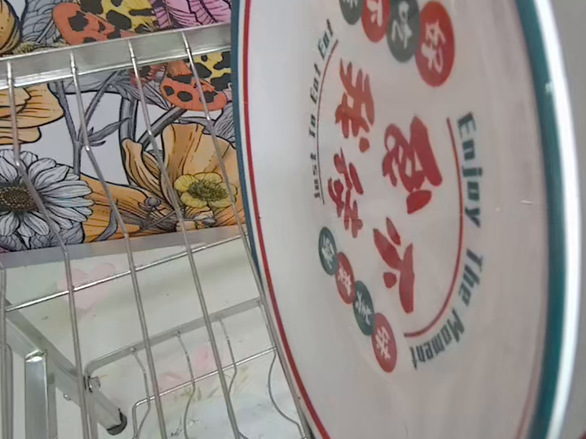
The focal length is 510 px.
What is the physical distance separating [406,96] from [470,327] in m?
0.058

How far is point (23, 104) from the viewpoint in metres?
0.481

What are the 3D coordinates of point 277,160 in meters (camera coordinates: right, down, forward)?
(-0.005, -0.025, 0.232)

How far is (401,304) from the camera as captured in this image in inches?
6.04

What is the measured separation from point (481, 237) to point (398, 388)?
0.072 meters

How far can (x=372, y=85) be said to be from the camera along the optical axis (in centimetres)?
15.0

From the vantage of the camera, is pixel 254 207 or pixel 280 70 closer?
pixel 280 70

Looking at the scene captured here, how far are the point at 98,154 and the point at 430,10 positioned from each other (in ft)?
1.527

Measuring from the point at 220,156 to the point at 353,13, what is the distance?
15.36 inches

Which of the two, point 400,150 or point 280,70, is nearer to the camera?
point 400,150

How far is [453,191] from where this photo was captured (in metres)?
0.116

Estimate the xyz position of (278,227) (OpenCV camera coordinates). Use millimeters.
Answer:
(-4, 3, 237)

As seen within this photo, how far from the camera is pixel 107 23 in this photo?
16.73 inches

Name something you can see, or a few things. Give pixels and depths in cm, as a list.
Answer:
- dish rack (40,77): 25.1 cm

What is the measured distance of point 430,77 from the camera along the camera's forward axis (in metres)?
0.117

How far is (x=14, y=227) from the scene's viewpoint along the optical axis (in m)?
0.598

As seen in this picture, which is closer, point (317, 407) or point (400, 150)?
point (400, 150)

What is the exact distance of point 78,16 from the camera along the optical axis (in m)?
0.420
